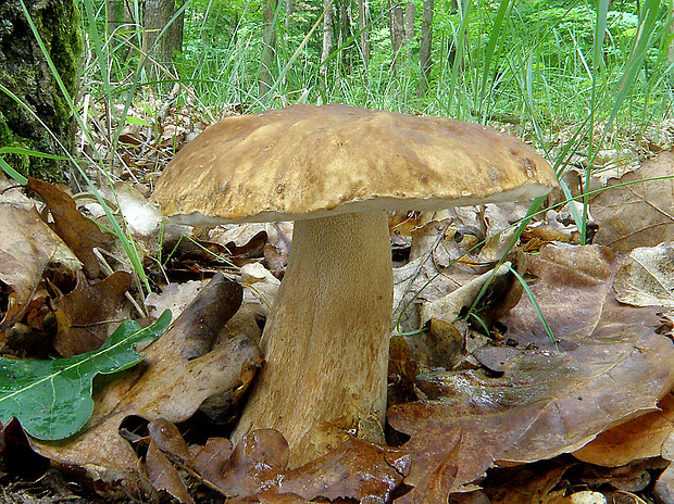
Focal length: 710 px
**Which is closest to the camera between the mushroom cap at x=345, y=166 and the curled dry leaf at x=160, y=386?**
mushroom cap

**Can you tell me whether the mushroom cap at x=345, y=166 or the mushroom stem is the bigger object?**
mushroom cap

**Teleop here, how wide is the mushroom stem so I can set the jaws (centimeters)? Digits only.**
4.5

**From the camera, how far is the wet leaf at x=71, y=225 (centimeters)? Digits only.**
29.0

